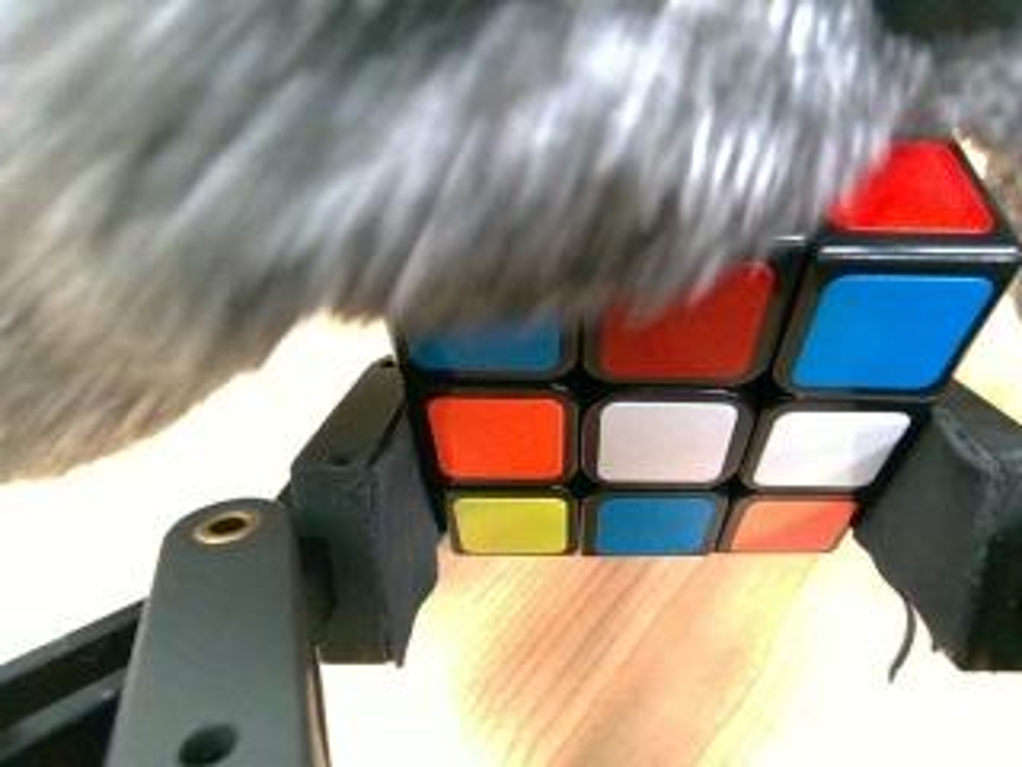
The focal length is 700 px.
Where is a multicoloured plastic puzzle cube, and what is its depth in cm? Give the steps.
Position in the image: (694, 429)
Edge pixels: (435, 509), (997, 296)
Size in the image = sqrt((997 - 435)^2 + (509 - 296)^2) = 601 px
Actual size: about 7.1 cm
Distance = focal length * actual size / size in the image = 700 * 7.1 / 601 = 8.3 cm
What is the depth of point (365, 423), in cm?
8.1
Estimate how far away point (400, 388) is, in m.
0.089
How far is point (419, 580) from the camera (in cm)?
9.1
